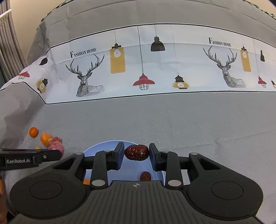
The picture puts the spot at pixel (x=131, y=45) at a depth of 0.474m.
The picture puts the spot at pixel (x=194, y=188) at a depth of 0.050m.
The picture puts the spot at pixel (x=94, y=55) at a depth of 0.502m.
The picture puts the dark date seen at (x=137, y=152) at a depth of 0.129m.
The picture puts the spot at pixel (x=185, y=35) at a depth of 0.435m.
